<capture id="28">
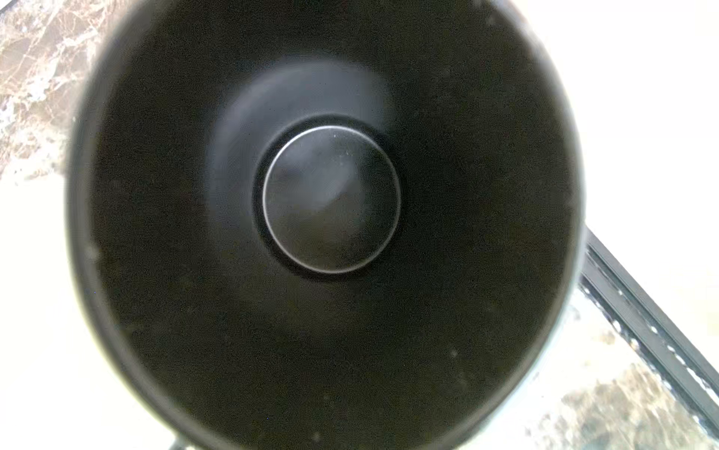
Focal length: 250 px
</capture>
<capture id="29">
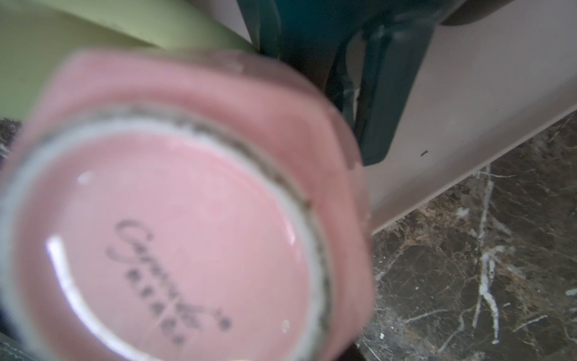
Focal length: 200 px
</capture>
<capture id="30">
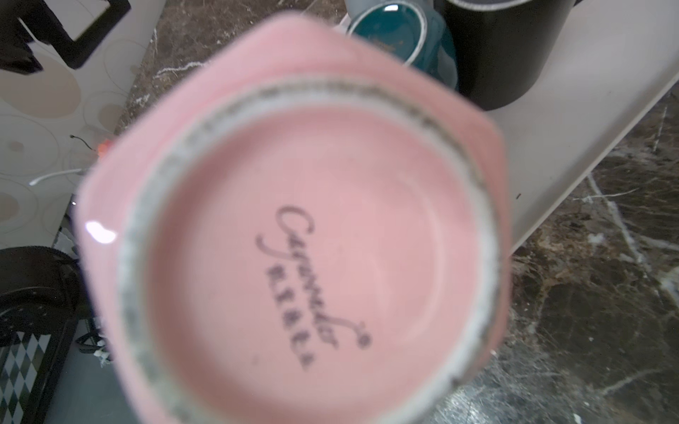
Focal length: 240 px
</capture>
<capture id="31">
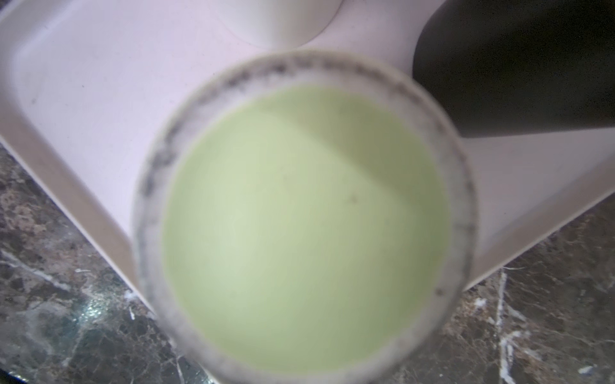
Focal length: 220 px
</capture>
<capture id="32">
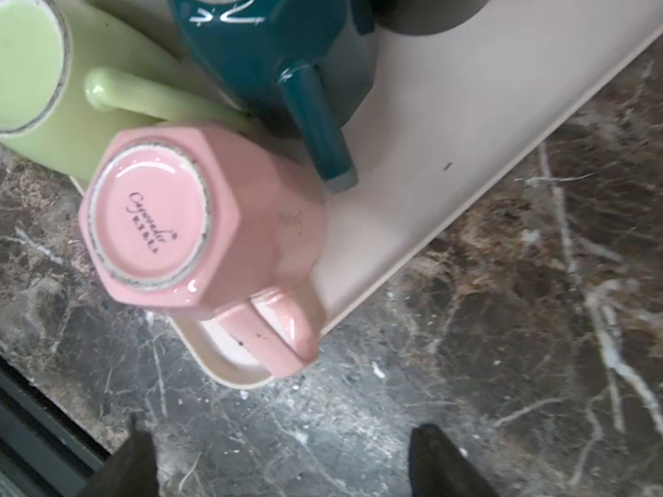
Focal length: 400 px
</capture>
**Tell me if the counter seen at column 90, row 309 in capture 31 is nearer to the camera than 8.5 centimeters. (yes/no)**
No.

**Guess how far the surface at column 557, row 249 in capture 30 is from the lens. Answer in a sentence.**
The surface at column 557, row 249 in capture 30 has a depth from the camera of 17.4 centimeters.

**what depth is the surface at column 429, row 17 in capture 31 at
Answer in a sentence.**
The surface at column 429, row 17 in capture 31 appears at a camera distance of 12.6 centimeters.

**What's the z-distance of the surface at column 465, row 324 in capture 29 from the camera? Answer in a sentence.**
The distance from the camera to the surface at column 465, row 324 in capture 29 is 16.4 centimeters.

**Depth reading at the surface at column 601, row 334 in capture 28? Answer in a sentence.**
The surface at column 601, row 334 in capture 28 lies at roughly 16.7 centimeters from the camera.

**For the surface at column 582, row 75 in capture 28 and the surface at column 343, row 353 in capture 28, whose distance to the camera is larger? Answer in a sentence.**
Comparing the surface at column 343, row 353 in capture 28 and the surface at column 582, row 75 in capture 28, the more distant object is the surface at column 582, row 75 in capture 28.

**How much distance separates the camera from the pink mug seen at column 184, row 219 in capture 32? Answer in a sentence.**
The pink mug seen at column 184, row 219 in capture 32 lies at roughly 12.6 centimeters from the camera.

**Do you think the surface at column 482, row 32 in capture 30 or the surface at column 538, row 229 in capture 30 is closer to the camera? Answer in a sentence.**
Of the surface at column 538, row 229 in capture 30 and the surface at column 482, row 32 in capture 30, the one nearer the lens is the surface at column 482, row 32 in capture 30.

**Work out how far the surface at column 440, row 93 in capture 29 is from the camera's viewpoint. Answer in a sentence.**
The depth at the surface at column 440, row 93 in capture 29 is 12.6 centimeters.

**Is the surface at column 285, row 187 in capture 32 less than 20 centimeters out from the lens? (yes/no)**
Yes.

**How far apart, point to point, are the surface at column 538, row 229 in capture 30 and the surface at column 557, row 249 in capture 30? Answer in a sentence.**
The real-world distance between the surface at column 538, row 229 in capture 30 and the surface at column 557, row 249 in capture 30 is approximately 1.7 centimeters.

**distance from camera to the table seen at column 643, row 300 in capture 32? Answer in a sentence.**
Measured from the camera, the table seen at column 643, row 300 in capture 32 is 21.4 centimeters away.

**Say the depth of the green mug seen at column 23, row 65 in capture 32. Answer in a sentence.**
The camera sees the green mug seen at column 23, row 65 in capture 32 at a depth of 14.3 centimeters.

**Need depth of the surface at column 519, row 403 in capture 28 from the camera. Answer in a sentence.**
The surface at column 519, row 403 in capture 28 has a depth from the camera of 16.3 centimeters.

